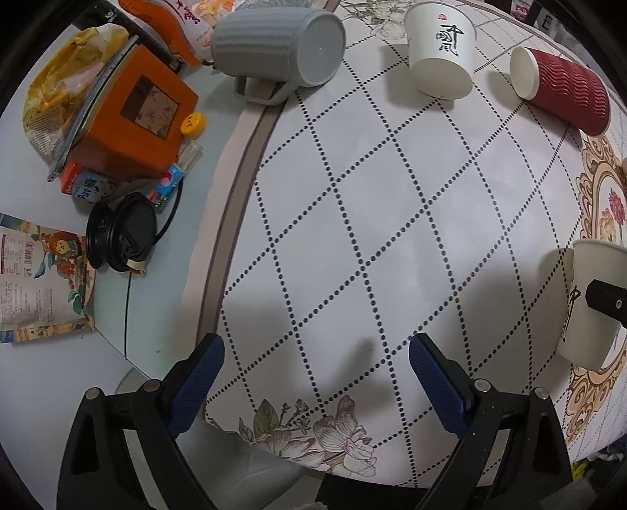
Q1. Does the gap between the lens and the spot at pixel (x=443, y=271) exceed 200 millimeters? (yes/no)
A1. no

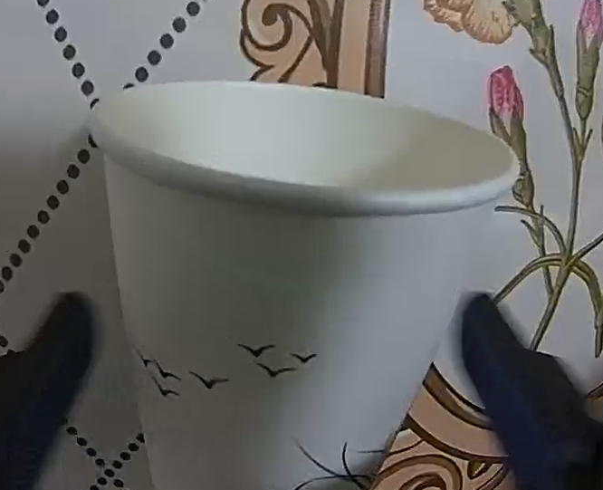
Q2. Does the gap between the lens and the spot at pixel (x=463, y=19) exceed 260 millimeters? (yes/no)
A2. no

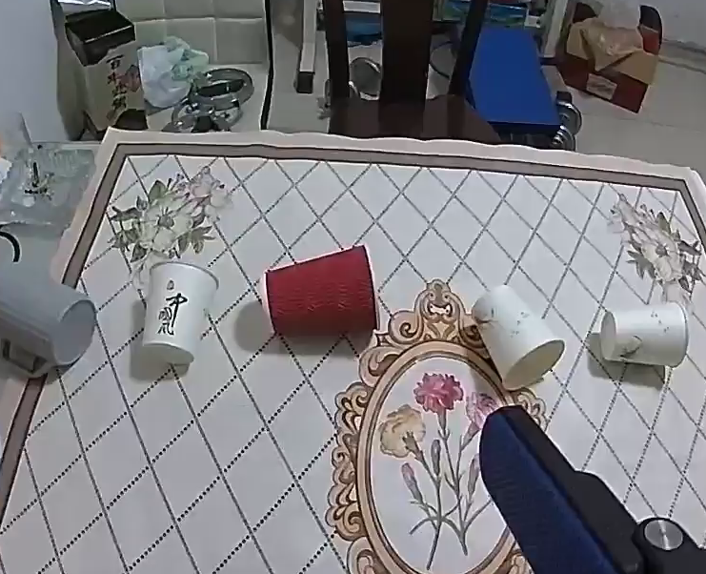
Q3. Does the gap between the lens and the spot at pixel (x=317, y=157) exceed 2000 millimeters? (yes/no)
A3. no

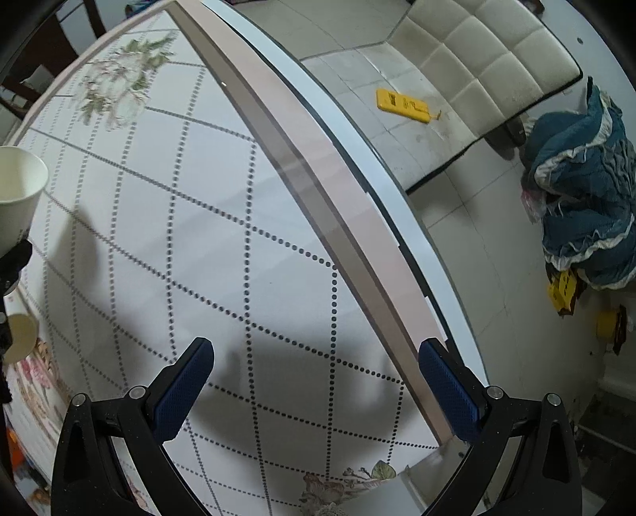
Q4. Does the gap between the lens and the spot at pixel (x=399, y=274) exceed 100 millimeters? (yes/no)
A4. yes

